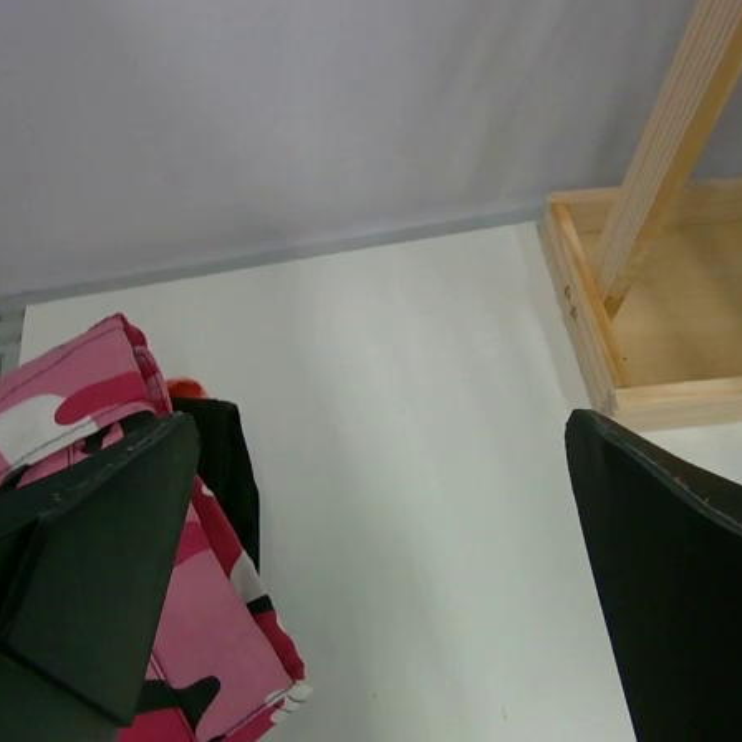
- the depth at the point near (x=52, y=428), in cm? Tell me briefly.
- Roughly 32.0 cm.
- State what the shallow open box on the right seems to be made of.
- Light-coloured wood.
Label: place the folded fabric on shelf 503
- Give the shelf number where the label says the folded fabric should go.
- The label says it should go on shelf 503.
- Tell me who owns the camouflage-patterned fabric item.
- I can't tell from the photo who owns it.
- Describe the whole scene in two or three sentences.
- A pink, red, white and black camouflage-patterned fabric item lies on the left of a white surface, with something black beside it. On the right is a shallow, open frame-like box with an upright post, and a pale grey-white backdrop rises behind the surface. Two dark gripper fingers reach in from the left and right edges.
- How far to the left or right of where the gripper is pointing is the point near (x=52, y=428), in cm? Reply in plain English.
- 16.2 cm to the left to line up with the point near (x=52, y=428).
